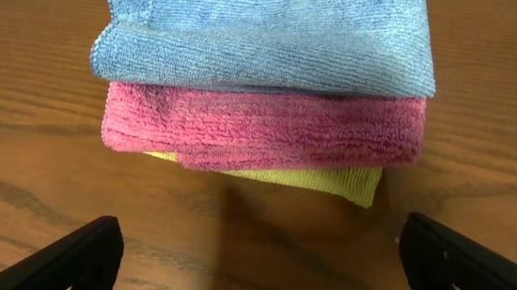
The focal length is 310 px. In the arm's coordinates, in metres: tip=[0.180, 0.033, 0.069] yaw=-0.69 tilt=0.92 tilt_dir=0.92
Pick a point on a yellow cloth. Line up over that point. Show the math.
Yellow cloth: at (350, 182)
Where the gripper would land: (260, 249)
Offset right in the image ~ 0.048 m
Offset up in the image ~ 0.031 m
Image right, in the arm's axes = (cos(yaw), sin(yaw)) = (cos(-0.69), sin(-0.69)) = (0.771, -0.637)
Image up, in the arm's axes = (-sin(yaw), cos(yaw)) = (0.637, 0.771)
Move = offset right * image right + offset up * image up = 0.048 * (0.771, -0.637) + 0.031 * (0.637, 0.771) = (0.057, -0.007) m
Target = tip + move = (0.180, 0.033) + (0.057, -0.007) = (0.237, 0.026) m
Distance to move = sqrt(0.057**2 + (-0.007)**2) = 0.057 m
Lined up before the move (within 0.02 m)? 0.057 >= 0.02, so no
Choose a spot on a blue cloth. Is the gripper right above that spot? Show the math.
Blue cloth: at (297, 22)
Where the gripper would land: (260, 249)
Offset right in the image ~ 0.019 m
Offset up in the image ~ 0.091 m
Image right, in the arm's axes = (cos(yaw), sin(yaw)) = (cos(-0.69), sin(-0.69)) = (0.771, -0.637)
Image up, in the arm's axes = (-sin(yaw), cos(yaw)) = (0.637, 0.771)
Move = offset right * image right + offset up * image up = 0.019 * (0.771, -0.637) + 0.091 * (0.637, 0.771) = (0.073, 0.058) m
Target = tip + move = (0.180, 0.033) + (0.073, 0.058) = (0.253, 0.091) m
Distance to move = sqrt(0.073**2 + 0.058**2) = 0.093 m
Lined up (within 0.02 m)? 0.093 >= 0.02, so no
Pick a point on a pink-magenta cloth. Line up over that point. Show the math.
Pink-magenta cloth: at (230, 130)
Where the gripper would land: (260, 249)
Offset right in the image ~ -0.012 m
Offset up in the image ~ 0.048 m
Image right, in the arm's axes = (cos(yaw), sin(yaw)) = (cos(-0.69), sin(-0.69)) = (0.771, -0.637)
Image up, in the arm's axes = (-sin(yaw), cos(yaw)) = (0.637, 0.771)
Move = offset right * image right + offset up * image up = -0.012 * (0.771, -0.637) + 0.048 * (0.637, 0.771) = (0.021, 0.045) m
Target = tip + move = (0.180, 0.033) + (0.021, 0.045) = (0.201, 0.078) m
Distance to move = sqrt(0.021**2 + 0.045**2) = 0.050 m
Lined up before the move (within 0.02 m)? 0.050 >= 0.02, so no
